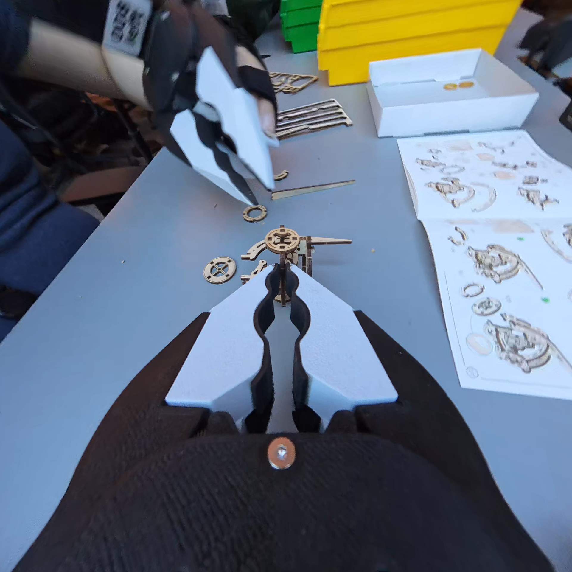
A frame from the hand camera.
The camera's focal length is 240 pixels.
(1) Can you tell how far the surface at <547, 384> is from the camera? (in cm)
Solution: Roughly 13.9 cm
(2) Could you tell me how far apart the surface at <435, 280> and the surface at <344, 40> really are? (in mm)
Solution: Roughly 441 mm
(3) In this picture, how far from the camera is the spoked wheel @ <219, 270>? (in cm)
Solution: Roughly 21.7 cm
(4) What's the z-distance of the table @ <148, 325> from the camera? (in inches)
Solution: Roughly 7.7 in
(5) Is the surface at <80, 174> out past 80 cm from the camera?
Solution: Yep
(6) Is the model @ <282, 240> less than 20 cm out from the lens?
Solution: Yep
